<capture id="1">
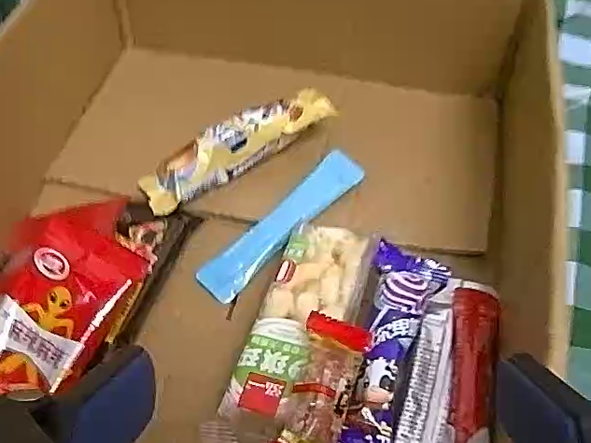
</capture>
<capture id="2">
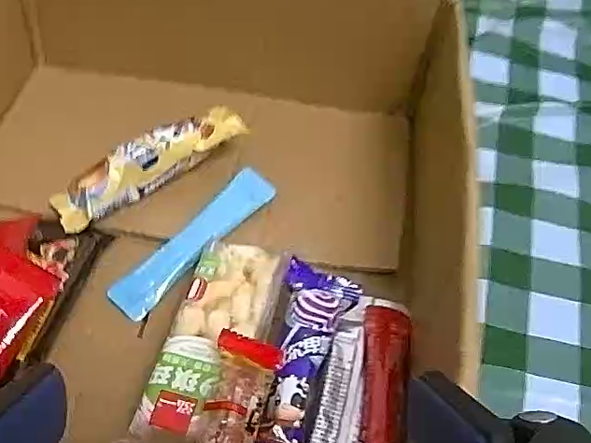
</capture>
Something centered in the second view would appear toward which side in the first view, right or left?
right

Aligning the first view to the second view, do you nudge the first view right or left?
left

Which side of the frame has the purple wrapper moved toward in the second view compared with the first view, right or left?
left

